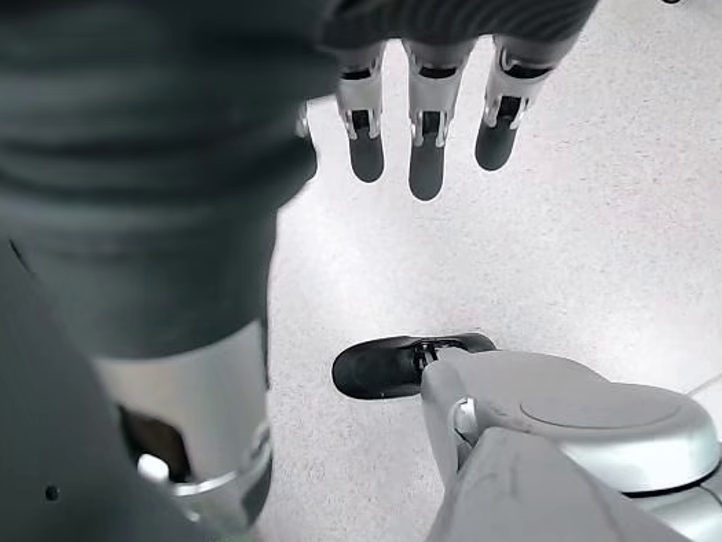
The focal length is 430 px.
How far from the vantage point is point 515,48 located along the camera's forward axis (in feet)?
0.384

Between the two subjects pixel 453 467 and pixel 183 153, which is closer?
pixel 183 153

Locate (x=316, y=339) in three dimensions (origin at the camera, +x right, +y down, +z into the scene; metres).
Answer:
(-0.056, 0.088, 0.563)

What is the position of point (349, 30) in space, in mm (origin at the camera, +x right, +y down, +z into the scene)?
(-2, -43, 78)

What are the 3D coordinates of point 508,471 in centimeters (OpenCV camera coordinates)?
(4.4, 6.0, 12.9)

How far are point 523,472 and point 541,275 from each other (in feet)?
1.510

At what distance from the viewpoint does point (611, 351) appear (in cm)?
52.3

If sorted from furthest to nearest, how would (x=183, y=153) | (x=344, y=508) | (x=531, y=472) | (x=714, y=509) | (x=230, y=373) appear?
(x=344, y=508) → (x=714, y=509) → (x=531, y=472) → (x=230, y=373) → (x=183, y=153)

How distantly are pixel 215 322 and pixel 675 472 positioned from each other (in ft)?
0.600

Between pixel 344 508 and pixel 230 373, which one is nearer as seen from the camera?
pixel 230 373

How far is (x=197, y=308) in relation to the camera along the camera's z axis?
7.1 cm

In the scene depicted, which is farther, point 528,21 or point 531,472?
point 531,472

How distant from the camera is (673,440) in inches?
6.53

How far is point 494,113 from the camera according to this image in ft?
0.528

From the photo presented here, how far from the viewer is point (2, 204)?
0.179 ft

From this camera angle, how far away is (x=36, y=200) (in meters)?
0.054

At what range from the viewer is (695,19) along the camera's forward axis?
1.934 feet

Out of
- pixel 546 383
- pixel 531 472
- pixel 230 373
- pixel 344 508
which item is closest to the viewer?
pixel 230 373

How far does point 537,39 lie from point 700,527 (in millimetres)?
178

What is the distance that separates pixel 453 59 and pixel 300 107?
0.310ft

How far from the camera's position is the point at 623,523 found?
104mm

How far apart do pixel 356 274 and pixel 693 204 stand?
43.7cm

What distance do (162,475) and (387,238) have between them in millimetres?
503
